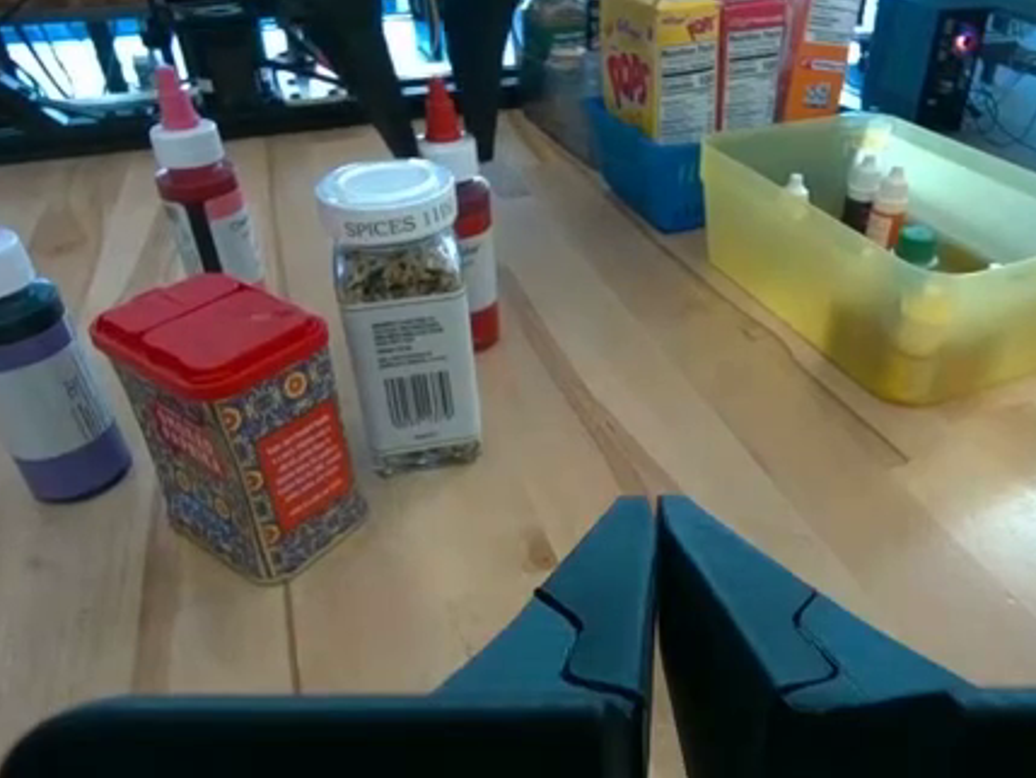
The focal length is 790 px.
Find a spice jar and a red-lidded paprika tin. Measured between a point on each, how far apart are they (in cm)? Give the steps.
Spice jar: pixel (387, 201), depth ≈ 24.1 cm
Red-lidded paprika tin: pixel (216, 346), depth ≈ 22.3 cm
Offset in the image plane ≈ 6.3 cm
Depth offset = 24.1 - 22.3 = 1.8 cm
Straight-line distance = √(offset in the image plane² + depth offset²) = √(6.3² + 1.8²) = 6.6 cm
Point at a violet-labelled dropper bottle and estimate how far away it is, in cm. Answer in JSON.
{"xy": [1, 315], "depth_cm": 24.7}
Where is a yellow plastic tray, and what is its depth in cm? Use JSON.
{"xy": [928, 334], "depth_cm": 31.3}
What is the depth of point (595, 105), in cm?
50.4
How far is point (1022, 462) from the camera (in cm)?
30.6
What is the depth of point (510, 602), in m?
0.251
